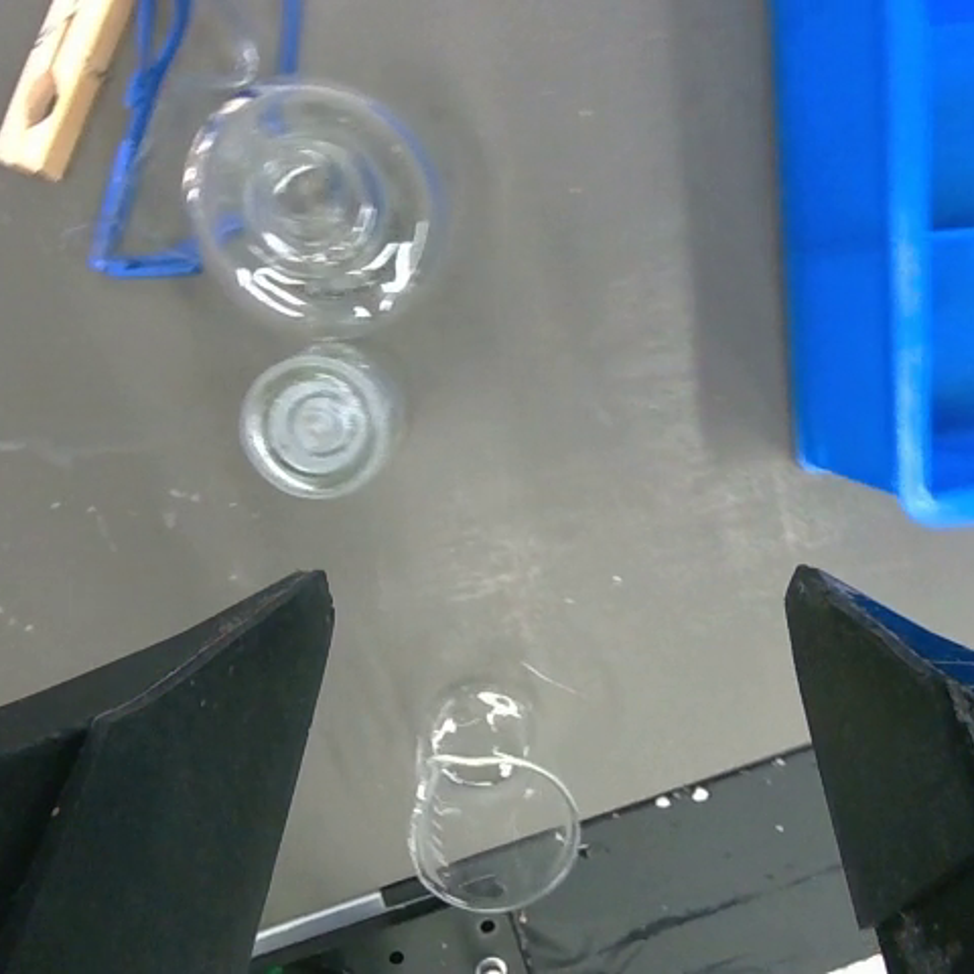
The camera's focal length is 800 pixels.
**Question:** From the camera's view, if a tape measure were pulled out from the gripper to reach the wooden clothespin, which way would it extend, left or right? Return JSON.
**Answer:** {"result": "left"}

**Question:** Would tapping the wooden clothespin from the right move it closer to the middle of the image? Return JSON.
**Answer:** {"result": "no"}

